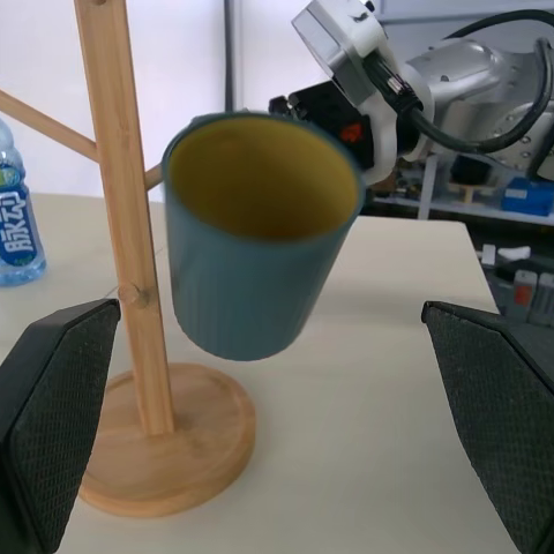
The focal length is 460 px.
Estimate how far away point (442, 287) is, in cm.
48.3
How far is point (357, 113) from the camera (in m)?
0.272
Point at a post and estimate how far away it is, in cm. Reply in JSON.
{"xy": [102, 17], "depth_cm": 19.1}
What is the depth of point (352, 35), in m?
0.228
